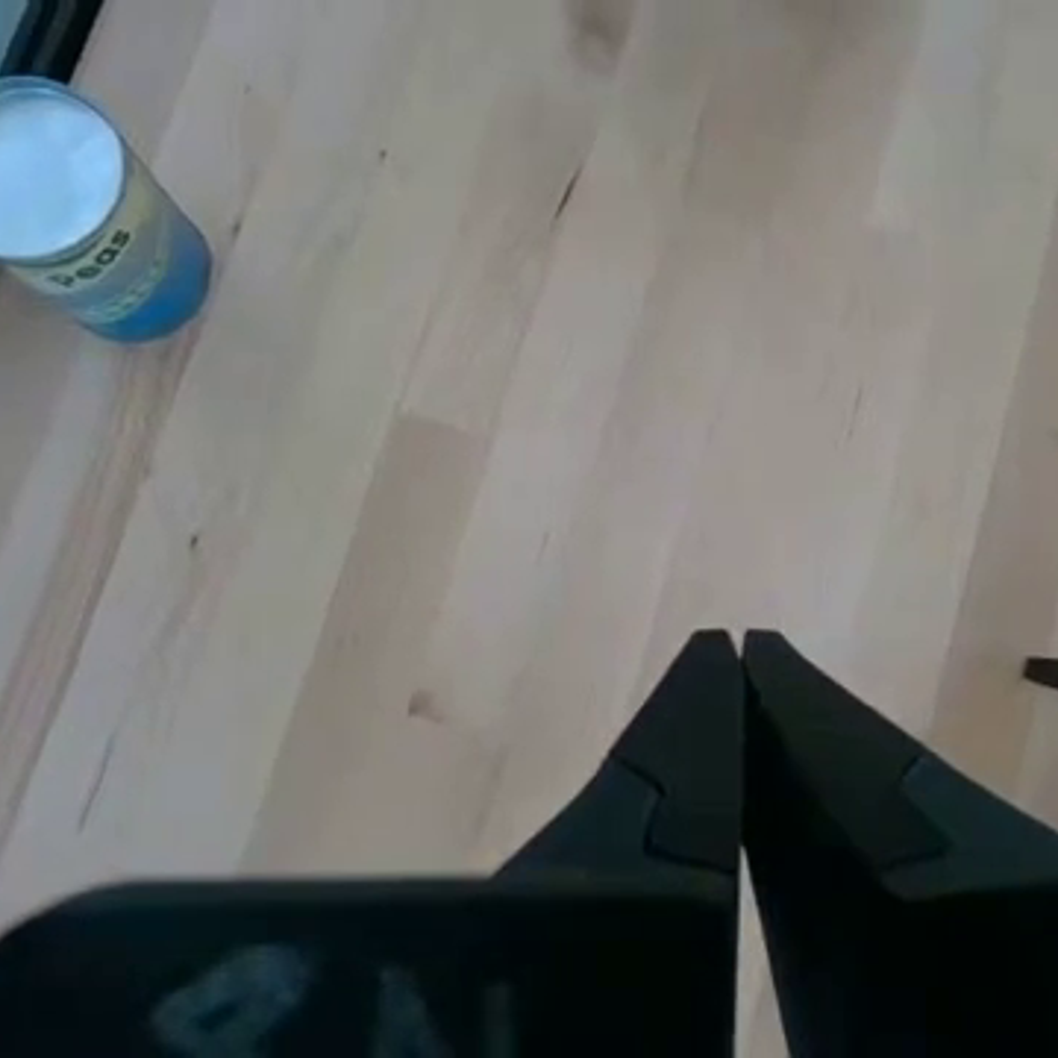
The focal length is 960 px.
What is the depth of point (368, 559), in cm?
43.1
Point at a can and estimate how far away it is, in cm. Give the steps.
Pixel: (45, 195)
Opposite edges: (22, 280), (119, 136)
Size in pixels = √((119 - 22)² + (280 - 136)²) = 174 px
Physical size ≈ 6.3 cm
Distance = focal length × physical size / size in pixels = 960 × 6.3 / 174 = 34.8 cm
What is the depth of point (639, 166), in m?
0.468
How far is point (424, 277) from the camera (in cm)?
44.9
